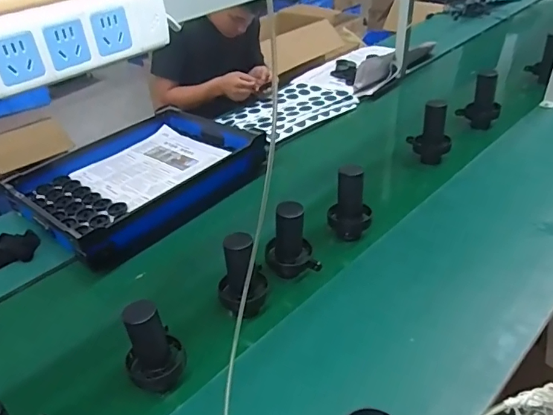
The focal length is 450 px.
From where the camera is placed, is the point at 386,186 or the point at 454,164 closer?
the point at 454,164

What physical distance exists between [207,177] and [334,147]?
0.653 meters

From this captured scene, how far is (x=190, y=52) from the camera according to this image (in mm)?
1670

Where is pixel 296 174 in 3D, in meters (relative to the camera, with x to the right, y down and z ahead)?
(0.068, -0.115, 1.658)

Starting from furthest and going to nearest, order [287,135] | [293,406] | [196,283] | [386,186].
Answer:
[386,186]
[287,135]
[196,283]
[293,406]

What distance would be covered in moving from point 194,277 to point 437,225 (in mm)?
543

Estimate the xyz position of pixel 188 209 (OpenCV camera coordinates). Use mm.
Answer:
(-231, 5, 1179)

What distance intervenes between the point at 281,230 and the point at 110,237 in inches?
15.93

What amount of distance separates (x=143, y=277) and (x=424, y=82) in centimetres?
166.1

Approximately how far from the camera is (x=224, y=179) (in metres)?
1.258

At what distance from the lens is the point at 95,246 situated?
3.237 feet

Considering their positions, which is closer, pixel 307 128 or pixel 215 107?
pixel 307 128

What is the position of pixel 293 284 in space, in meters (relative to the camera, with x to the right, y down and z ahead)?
(0.034, 0.163, 0.959)

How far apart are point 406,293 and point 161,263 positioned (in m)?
0.531

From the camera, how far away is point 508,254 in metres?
0.959

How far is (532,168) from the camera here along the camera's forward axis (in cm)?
120.5

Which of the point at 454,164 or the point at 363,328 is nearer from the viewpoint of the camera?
the point at 363,328

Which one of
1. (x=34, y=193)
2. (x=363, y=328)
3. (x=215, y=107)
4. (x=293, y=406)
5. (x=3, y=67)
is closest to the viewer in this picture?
(x=3, y=67)

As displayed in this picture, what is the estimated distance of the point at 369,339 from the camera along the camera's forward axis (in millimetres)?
779

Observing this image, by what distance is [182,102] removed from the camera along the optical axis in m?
1.813

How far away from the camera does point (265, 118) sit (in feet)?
5.283

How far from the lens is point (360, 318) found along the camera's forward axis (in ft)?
2.663

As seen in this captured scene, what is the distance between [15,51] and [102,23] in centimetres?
7.8
